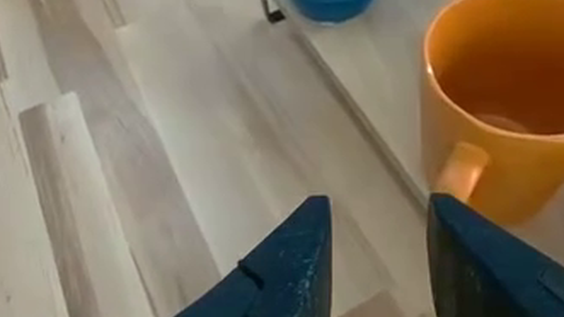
**Question:** if the hand moves 300 mm straight ahead, does it still fall short of the orange mug at pixel x=523, y=97
**Answer:** No.

**Question:** Which way is the orange mug at pixel x=523, y=97 from the fingertips, left or right, and how far? Reply in plain English.
**Answer:** Roughly 94 mm to the right for the orange mug at pixel x=523, y=97.

